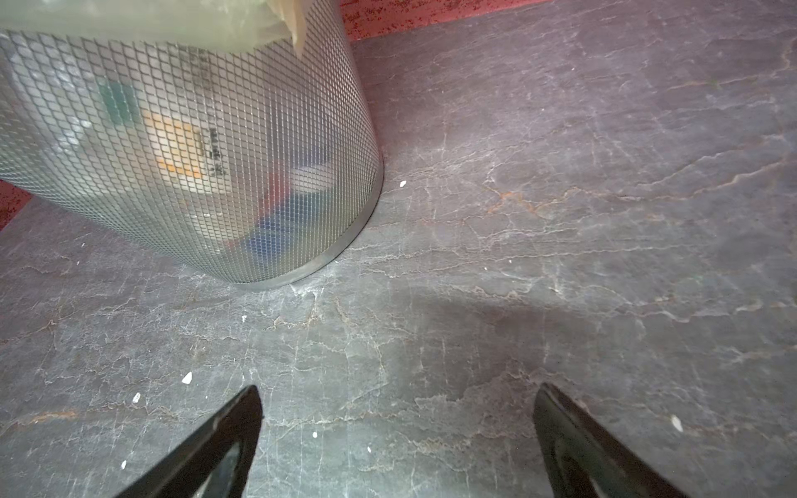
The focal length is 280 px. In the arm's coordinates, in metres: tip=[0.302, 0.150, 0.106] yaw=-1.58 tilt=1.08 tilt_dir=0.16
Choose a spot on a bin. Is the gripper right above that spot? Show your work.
Bin: at (214, 152)
Spot straight below the gripper: (437, 418)
Gap right in the picture ≈ -0.083 m
Gap up in the picture ≈ 0.105 m
Picture right, in the arm's axes = (cos(yaw), sin(yaw)) = (cos(-1.58), sin(-1.58)) = (-0.009, -1.000)
Picture up, in the arm's axes = (-sin(yaw), cos(yaw)) = (1.000, -0.009)
Move = gap right × picture right + gap up × picture up = -0.083 × (-0.009, -1.000) + 0.105 × (1.000, -0.009) = (0.106, 0.082) m
Target = tip + move = (0.302, 0.150) + (0.106, 0.082) = (0.408, 0.232) m
Length of the move = √(0.106² + 0.082²) = 0.134 m
Lined up (within 0.02 m)? 0.134 ≥ 0.02, so no
